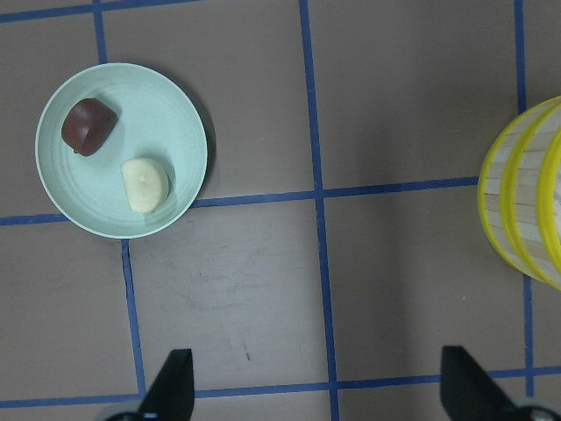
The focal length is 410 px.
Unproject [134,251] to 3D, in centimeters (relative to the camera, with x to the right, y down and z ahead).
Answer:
(-18.2, 4.8, 50.0)

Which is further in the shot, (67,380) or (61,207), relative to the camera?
(67,380)

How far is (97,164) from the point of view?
1.605 feet

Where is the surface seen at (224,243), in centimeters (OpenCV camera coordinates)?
(-7.1, 3.8, 49.5)

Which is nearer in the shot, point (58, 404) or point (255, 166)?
point (255, 166)

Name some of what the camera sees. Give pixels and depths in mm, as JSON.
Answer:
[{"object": "cream-white bun", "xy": [145, 184], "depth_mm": 450}, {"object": "reddish-brown bun", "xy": [88, 125], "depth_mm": 447}]

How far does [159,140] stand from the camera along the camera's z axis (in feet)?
1.589

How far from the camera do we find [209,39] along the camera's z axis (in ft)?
1.558

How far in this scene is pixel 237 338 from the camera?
50.4cm

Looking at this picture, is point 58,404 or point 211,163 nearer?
point 211,163

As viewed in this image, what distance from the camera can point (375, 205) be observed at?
19.05 inches

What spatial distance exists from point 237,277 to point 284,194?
0.117 metres

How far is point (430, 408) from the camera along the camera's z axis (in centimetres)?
50.2

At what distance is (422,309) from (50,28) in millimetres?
558

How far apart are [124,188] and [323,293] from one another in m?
0.263

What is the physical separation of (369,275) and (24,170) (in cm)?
44.0

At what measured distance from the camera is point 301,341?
50.1 cm

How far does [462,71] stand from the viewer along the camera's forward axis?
46.6 centimetres
